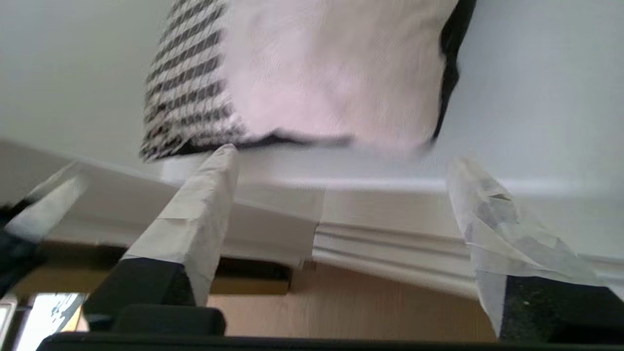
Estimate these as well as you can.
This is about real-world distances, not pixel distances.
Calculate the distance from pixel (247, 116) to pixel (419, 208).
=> Somewhere around 54.6 cm.
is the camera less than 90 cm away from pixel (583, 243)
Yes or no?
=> yes
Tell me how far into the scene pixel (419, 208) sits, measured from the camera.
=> About 70.3 cm.
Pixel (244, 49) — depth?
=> Close to 22.5 cm.
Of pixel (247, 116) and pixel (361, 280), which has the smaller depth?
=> Pixel (247, 116) is in front.
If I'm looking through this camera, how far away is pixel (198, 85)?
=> About 28.9 cm from the camera.
